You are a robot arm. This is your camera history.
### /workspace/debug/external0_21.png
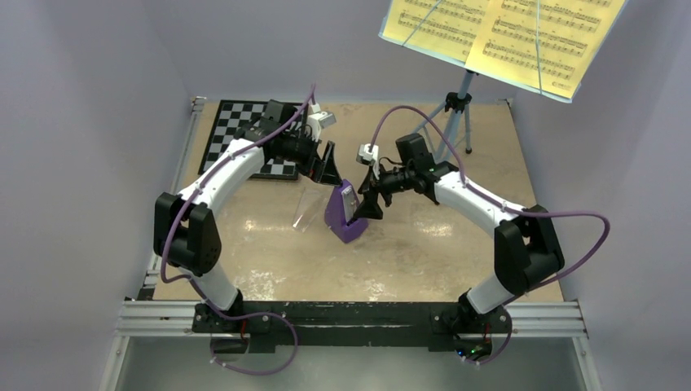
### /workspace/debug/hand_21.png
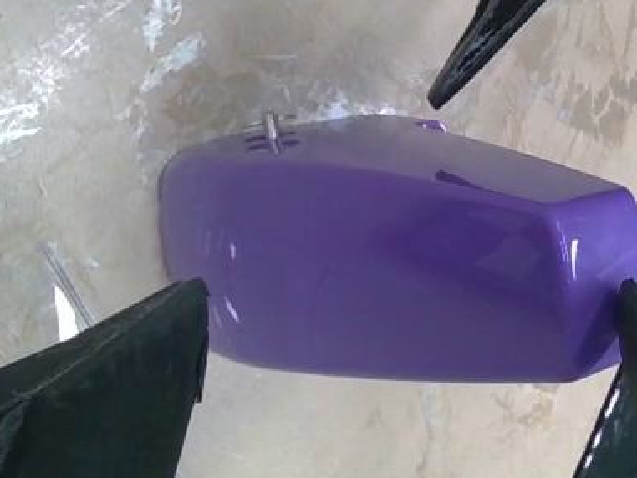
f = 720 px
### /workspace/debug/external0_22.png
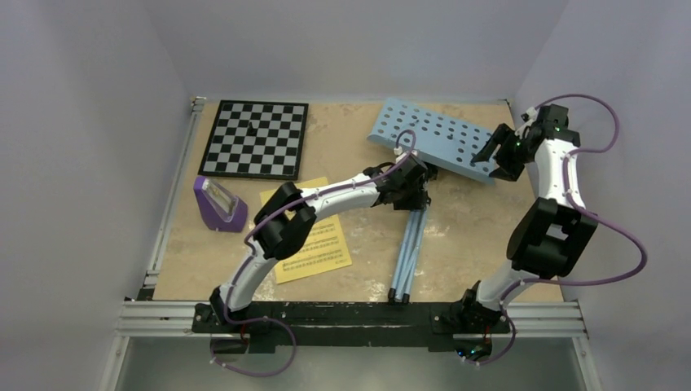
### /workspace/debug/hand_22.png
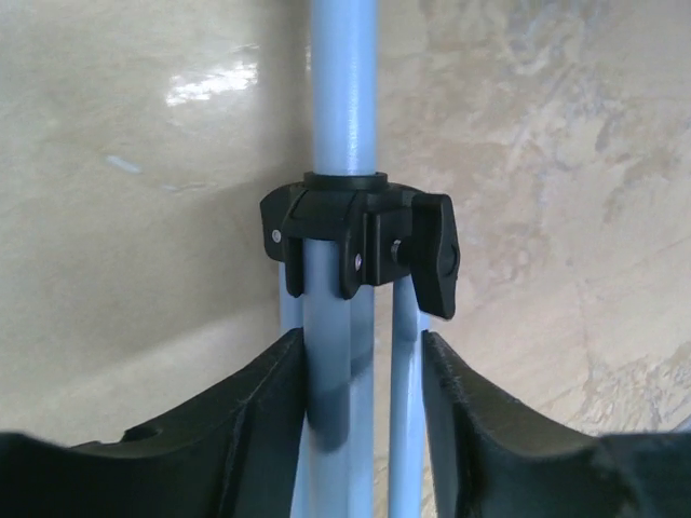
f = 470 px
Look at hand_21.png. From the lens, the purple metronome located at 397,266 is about 0.165 metres away.
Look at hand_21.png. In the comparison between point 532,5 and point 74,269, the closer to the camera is point 532,5.
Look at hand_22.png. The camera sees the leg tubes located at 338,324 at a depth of 0.128 metres.
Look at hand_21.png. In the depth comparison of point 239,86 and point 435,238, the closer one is point 435,238.
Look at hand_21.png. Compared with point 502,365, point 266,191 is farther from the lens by 0.055 metres.
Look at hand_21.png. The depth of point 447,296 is 0.156 metres.
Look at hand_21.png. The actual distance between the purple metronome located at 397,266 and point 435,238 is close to 0.015 metres.
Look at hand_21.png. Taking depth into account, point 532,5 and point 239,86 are 0.172 metres apart.
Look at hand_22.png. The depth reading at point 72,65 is 0.136 metres.
